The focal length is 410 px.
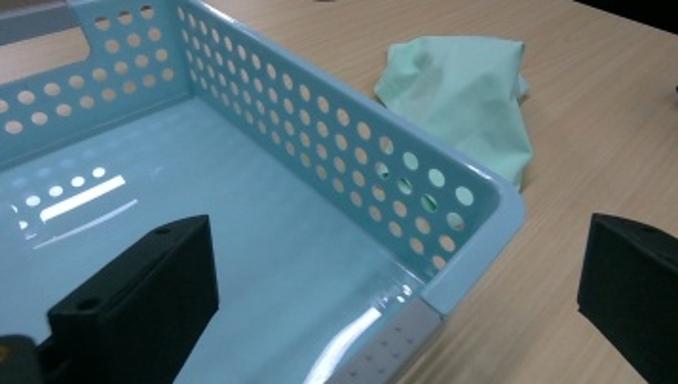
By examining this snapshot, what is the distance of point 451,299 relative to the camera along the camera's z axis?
0.123 meters

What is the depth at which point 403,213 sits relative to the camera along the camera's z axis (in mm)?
210

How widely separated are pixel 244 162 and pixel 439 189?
0.506 ft

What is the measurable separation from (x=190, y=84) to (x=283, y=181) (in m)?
0.131

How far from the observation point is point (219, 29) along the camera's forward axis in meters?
0.268

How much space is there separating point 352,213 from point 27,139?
8.84 inches

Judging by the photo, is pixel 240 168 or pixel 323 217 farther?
pixel 240 168

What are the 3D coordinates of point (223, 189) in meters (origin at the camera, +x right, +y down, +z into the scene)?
(-0.074, -0.002, 0.271)

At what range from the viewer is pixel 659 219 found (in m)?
0.257

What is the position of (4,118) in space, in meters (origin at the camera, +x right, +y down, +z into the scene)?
(-0.211, -0.046, 0.274)

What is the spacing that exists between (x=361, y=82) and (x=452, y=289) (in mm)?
276

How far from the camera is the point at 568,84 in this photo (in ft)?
1.236

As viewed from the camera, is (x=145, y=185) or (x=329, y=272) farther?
(x=145, y=185)

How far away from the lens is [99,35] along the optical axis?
28.7cm

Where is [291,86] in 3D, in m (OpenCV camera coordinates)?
(-0.026, -0.059, 0.234)

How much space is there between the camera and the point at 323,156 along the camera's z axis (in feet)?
0.793

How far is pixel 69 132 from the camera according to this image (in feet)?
0.990

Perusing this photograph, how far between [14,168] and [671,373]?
0.350 metres

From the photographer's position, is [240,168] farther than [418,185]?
Yes

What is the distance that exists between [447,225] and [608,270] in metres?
0.108

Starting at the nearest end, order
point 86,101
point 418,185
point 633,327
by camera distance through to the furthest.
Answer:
point 633,327 < point 418,185 < point 86,101

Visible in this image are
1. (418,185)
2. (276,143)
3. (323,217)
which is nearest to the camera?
(418,185)

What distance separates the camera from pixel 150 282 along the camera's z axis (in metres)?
0.071
